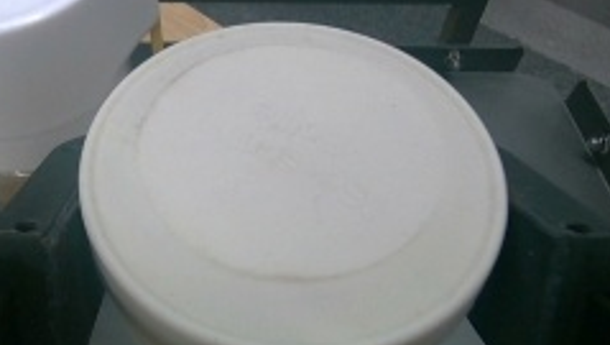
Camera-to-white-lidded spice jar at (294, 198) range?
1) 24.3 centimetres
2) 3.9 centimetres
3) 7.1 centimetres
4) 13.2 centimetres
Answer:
3
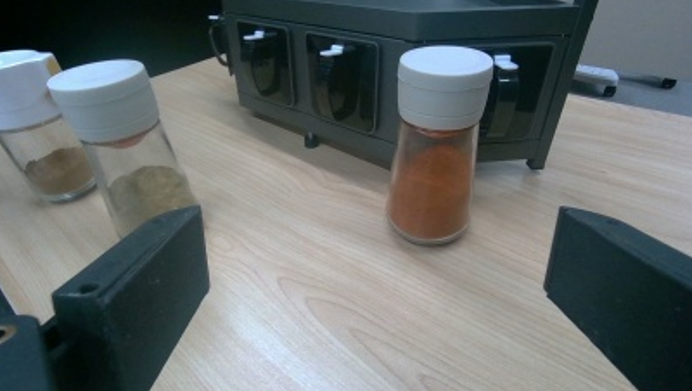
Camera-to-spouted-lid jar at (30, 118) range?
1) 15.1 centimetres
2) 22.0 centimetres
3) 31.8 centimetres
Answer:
3
